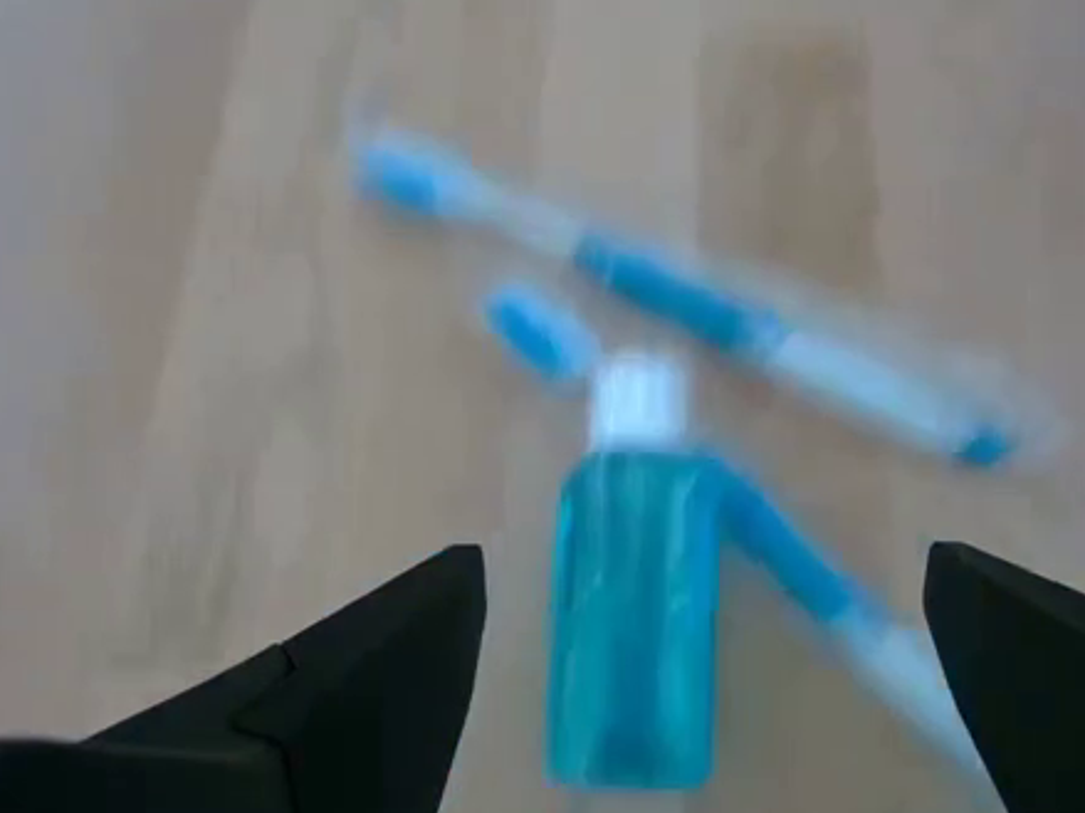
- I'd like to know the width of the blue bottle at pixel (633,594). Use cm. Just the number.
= 3.4
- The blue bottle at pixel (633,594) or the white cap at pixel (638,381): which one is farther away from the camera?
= white cap
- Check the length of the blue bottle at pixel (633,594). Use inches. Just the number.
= 3.9
